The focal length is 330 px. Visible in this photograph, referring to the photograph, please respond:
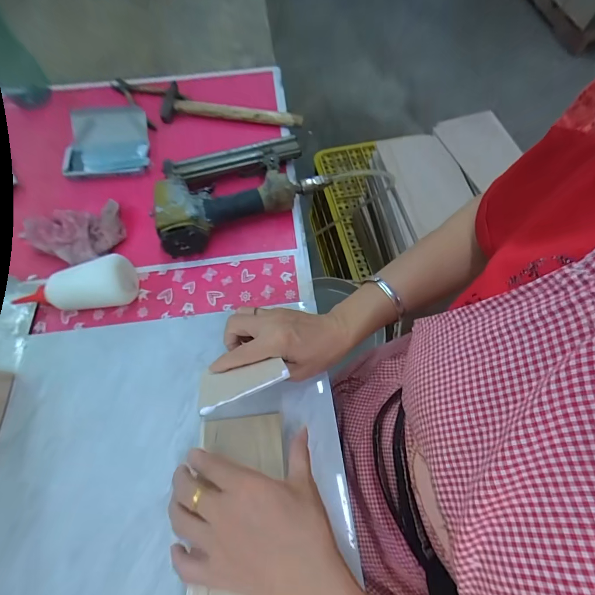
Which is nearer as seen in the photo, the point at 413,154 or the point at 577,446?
the point at 577,446

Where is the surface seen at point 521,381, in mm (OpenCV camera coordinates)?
(119, 45, 175)

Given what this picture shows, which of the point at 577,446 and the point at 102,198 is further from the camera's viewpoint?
the point at 102,198

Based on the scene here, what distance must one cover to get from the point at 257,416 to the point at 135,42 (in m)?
0.799

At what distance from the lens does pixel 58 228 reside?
462 millimetres

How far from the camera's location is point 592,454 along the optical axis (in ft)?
0.478

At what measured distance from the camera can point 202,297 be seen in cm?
44.7

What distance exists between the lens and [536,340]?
0.569ft

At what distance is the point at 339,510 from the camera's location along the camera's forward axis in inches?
13.47

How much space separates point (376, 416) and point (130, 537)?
287 millimetres

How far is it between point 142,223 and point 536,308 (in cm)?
50.4

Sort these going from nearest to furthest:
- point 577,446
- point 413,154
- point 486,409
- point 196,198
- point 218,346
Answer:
point 577,446 → point 486,409 → point 218,346 → point 196,198 → point 413,154

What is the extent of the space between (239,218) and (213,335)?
0.171m

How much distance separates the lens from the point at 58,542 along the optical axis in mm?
332

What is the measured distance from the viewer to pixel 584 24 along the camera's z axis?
1612 mm

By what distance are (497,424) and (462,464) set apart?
0.033 meters

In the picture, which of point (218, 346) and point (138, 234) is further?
point (138, 234)

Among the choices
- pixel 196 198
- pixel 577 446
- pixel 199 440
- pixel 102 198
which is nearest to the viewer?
pixel 577 446

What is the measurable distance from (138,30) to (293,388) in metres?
0.781

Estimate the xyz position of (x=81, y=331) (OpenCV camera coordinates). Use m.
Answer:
(-0.272, 0.043, 0.415)

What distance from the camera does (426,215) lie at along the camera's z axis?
0.852 meters

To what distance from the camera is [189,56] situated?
0.685 metres

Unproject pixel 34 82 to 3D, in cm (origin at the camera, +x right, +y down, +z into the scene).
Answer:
(-47.1, -38.4, 58.8)
